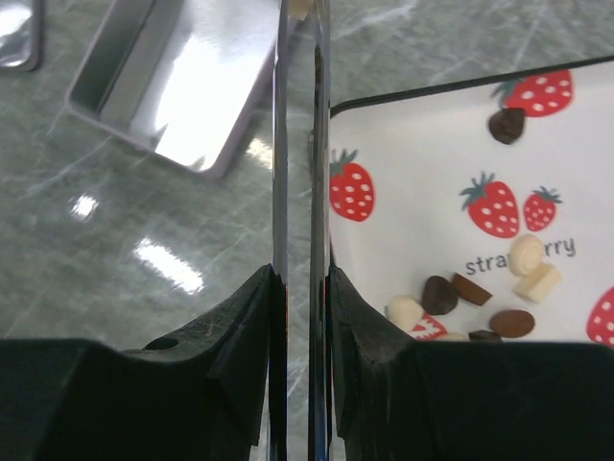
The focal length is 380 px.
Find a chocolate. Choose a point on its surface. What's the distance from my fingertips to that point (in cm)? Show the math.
Where the fingertips would meet: at (300, 275), depth ≈ 14.9 cm
Chocolate: at (439, 297), depth ≈ 31.4 cm
Ahead = object depth − fingertip depth = 31.4 − 14.9 = 16.5 cm
Right of the fingertips ≈ 11.0 cm
Down from the fingertips ≈ 3.9 cm
Straight-line distance = √(ahead² + right² + down²) = √(16.5² + 11.0² + 3.9²) = 20.2 cm
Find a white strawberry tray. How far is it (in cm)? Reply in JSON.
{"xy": [420, 146], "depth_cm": 33.5}
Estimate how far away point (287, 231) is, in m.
0.328
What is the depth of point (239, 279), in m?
0.326
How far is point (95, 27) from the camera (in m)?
0.311
